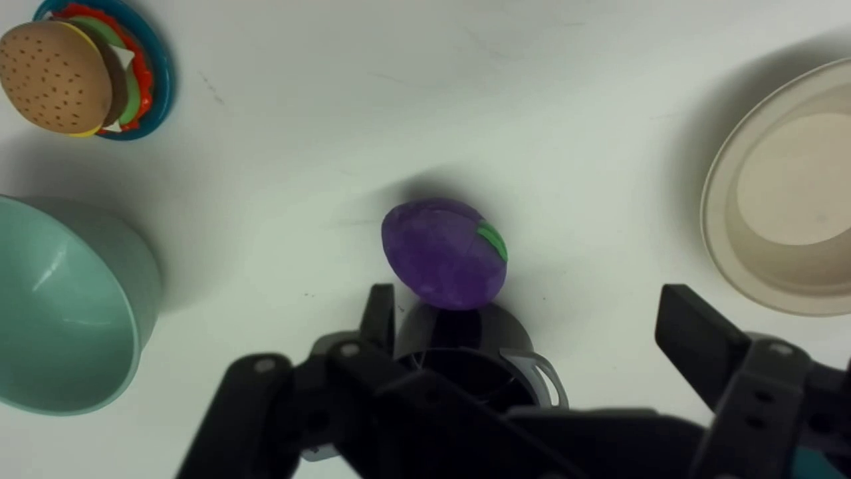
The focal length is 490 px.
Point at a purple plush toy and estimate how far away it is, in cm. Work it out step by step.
Position in the image: (442, 255)
Edges: (399, 205), (493, 299)
Apparent size = sqrt((493 - 399)^2 + (299 - 205)^2) = 133 px
Real size: about 8.7 cm
Distance from the camera = focal length * real size / apparent size = 490 * 8.7 / 133 = 32.1 cm
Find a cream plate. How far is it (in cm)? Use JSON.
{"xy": [791, 183], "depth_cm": 31.9}
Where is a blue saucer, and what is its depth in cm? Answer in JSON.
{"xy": [160, 74], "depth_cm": 32.8}
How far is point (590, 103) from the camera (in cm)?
31.8
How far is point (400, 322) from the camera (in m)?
0.389
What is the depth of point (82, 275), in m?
0.380
